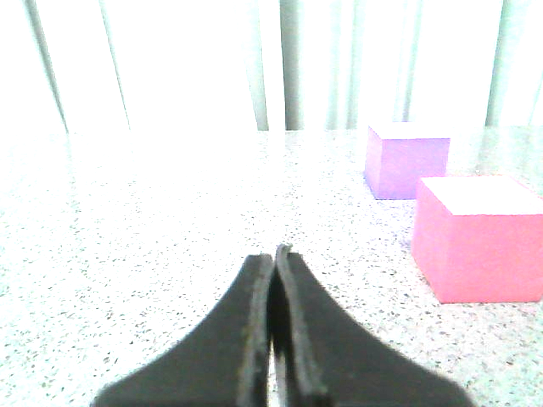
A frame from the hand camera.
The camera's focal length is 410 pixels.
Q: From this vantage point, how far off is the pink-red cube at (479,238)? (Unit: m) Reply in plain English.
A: Approximately 0.234 m.
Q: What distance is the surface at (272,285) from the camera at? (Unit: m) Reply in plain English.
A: 0.104 m or so.
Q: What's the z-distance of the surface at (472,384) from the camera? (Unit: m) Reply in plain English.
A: 0.194 m from the camera.
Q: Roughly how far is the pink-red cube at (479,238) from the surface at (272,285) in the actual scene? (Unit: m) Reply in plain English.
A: Around 0.174 m, point to point.
